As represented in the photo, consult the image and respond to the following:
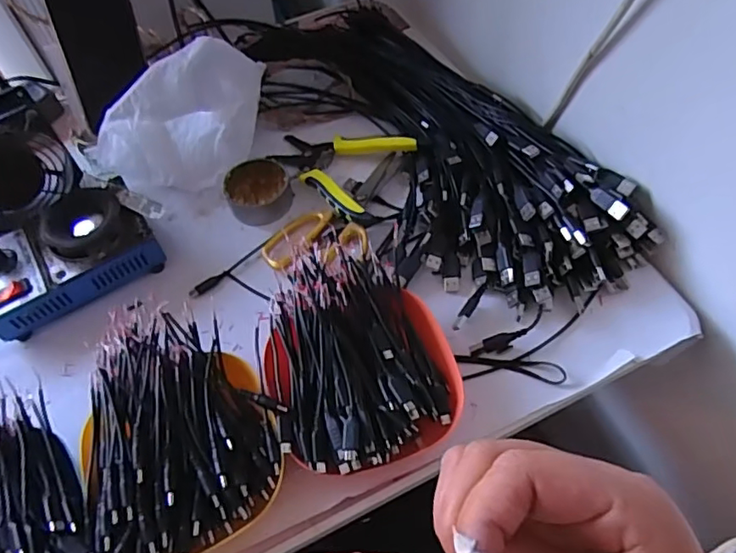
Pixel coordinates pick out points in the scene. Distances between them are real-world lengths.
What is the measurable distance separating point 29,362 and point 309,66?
1.295 ft

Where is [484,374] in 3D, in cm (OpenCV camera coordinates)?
(9.3, 7.8, 45.1)

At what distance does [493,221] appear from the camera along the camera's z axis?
49.2cm

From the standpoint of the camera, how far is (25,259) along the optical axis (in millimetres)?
501

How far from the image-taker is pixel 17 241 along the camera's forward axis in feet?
1.663

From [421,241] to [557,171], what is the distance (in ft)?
0.434

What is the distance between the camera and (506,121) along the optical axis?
55.7 cm

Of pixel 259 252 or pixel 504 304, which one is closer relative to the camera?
pixel 504 304

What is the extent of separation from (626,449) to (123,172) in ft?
2.131

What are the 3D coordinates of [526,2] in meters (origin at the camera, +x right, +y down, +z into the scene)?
(0.144, -0.250, 0.519)

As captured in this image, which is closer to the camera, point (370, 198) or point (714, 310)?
point (714, 310)

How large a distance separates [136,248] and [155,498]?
0.740 feet

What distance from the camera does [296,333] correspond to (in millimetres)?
434

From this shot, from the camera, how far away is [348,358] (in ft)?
1.349

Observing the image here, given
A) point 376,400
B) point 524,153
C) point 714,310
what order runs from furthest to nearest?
point 524,153, point 714,310, point 376,400

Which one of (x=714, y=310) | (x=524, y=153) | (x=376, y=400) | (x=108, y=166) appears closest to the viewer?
(x=376, y=400)

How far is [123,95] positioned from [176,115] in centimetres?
5.3

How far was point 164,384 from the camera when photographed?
1.340ft

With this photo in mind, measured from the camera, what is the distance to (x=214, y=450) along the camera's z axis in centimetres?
38.1

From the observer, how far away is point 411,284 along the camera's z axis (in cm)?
49.3

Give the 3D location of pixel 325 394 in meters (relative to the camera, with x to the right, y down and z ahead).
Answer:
(-0.030, 0.084, 0.404)

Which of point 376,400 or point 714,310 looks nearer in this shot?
point 376,400

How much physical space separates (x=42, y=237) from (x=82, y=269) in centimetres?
4.4
